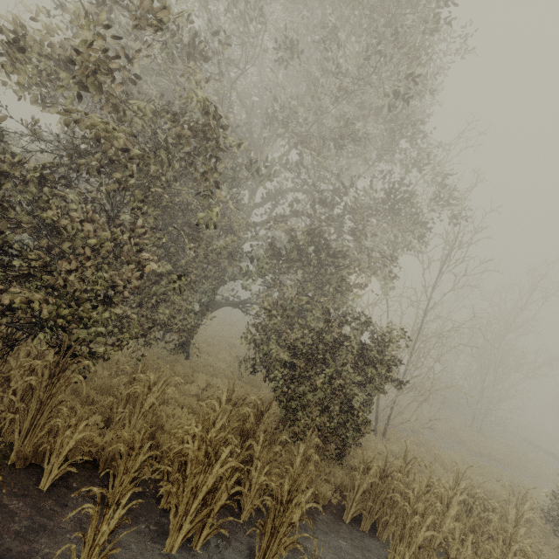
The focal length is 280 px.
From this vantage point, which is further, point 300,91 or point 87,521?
point 300,91

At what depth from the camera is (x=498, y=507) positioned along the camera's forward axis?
6047 millimetres

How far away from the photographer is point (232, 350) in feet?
51.7

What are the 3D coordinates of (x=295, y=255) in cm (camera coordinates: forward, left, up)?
(839, -49, 72)

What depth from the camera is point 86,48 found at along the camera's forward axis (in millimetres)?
3217

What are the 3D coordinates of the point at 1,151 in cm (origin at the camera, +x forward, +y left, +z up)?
(424, 422, 194)

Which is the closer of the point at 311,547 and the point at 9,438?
the point at 9,438

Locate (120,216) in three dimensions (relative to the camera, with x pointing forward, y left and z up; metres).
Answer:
(5.37, 3.06, 1.22)

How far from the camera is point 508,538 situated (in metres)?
5.45

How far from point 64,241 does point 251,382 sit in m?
8.20

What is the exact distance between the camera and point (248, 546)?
455 centimetres

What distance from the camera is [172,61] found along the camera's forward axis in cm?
532

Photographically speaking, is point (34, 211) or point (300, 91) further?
point (300, 91)

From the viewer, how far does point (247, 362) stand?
9.66 metres

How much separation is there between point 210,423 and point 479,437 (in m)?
23.2

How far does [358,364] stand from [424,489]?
272 cm

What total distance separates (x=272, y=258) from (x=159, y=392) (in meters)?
4.55

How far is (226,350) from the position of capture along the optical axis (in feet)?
50.0

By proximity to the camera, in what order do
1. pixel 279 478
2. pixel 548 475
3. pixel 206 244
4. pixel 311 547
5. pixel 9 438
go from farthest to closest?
pixel 548 475, pixel 206 244, pixel 279 478, pixel 311 547, pixel 9 438

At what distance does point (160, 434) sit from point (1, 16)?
7.42 metres

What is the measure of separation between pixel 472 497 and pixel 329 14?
13363 millimetres

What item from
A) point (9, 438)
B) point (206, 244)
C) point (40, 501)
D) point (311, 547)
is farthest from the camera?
point (206, 244)

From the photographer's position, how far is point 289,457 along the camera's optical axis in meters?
6.67
